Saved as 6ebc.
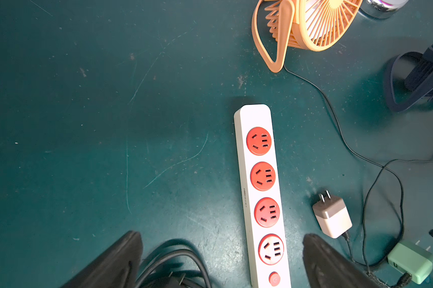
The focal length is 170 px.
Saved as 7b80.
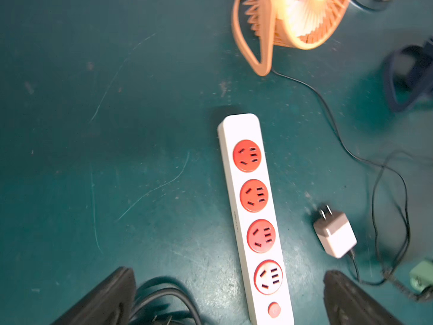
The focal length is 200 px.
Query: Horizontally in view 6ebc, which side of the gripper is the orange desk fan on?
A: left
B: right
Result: B
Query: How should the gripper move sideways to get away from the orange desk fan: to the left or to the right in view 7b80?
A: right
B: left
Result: B
